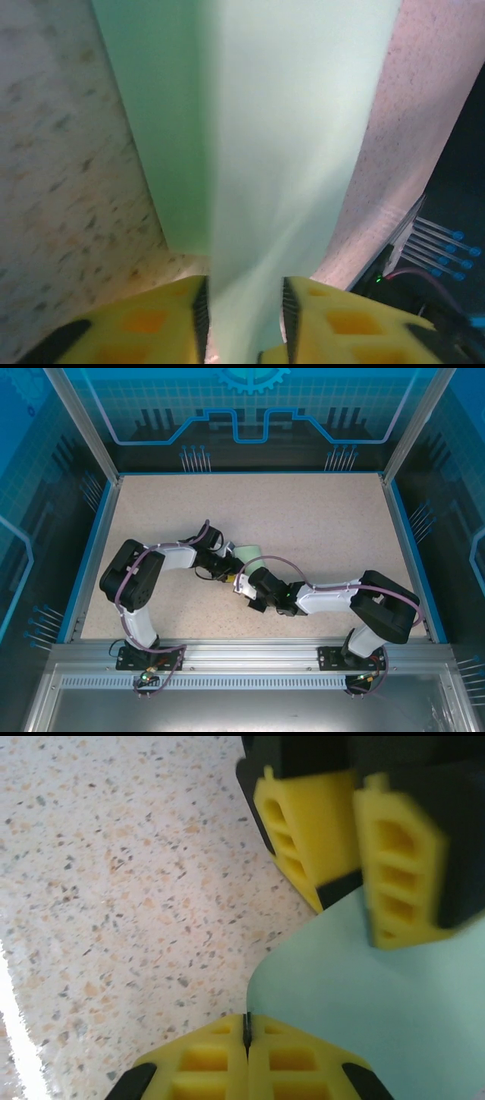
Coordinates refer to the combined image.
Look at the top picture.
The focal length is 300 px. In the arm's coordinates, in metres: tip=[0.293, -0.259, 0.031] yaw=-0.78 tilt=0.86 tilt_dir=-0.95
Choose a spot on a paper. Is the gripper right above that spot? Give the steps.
Paper: at (280, 136)
Spot straight below the gripper: (228, 276)
Error right in the picture ~ 0.024 m
Error up in the picture ~ 0.042 m
Picture right, in the arm's axes = (cos(yaw), sin(yaw)) = (cos(-0.78), sin(-0.78)) = (0.711, -0.703)
Picture up, in the arm's axes = (-sin(yaw), cos(yaw)) = (0.703, 0.711)
Move = error right * picture right + error up * picture up = 0.024 * (0.711, -0.703) + 0.042 * (0.703, 0.711) = (0.047, 0.013) m
Goal = tip + move = (0.293, -0.259) + (0.047, 0.013) = (0.340, -0.246) m
Length of the move = sqrt(0.047**2 + 0.013**2) = 0.049 m
Lined up (within 0.02 m)? 0.049 >= 0.02, so no
